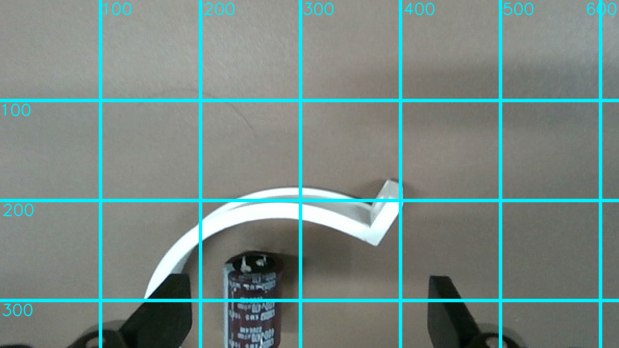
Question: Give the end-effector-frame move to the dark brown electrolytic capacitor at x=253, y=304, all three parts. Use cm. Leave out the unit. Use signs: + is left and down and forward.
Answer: 3, 2, 3

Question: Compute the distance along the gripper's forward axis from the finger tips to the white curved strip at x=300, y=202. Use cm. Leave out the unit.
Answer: 3

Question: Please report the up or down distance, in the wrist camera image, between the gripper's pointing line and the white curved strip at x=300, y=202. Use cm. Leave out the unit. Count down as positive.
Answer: -3

